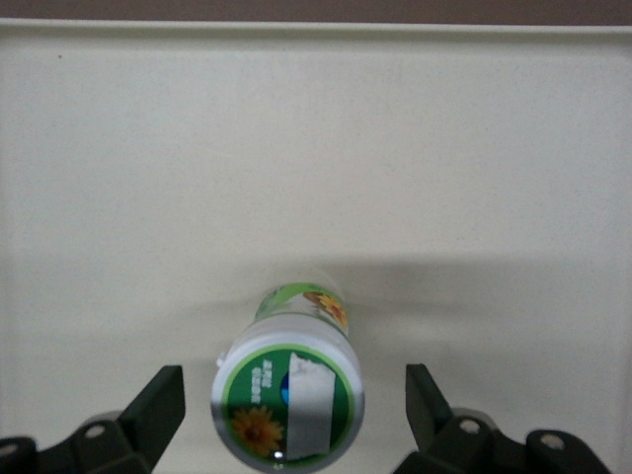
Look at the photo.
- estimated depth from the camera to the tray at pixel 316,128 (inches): 8.0
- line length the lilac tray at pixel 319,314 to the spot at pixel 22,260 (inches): Can't see any lilac tray.
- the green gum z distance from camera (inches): 5.2
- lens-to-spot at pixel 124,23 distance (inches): 7.5
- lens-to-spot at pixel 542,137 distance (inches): 8.0
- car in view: No.
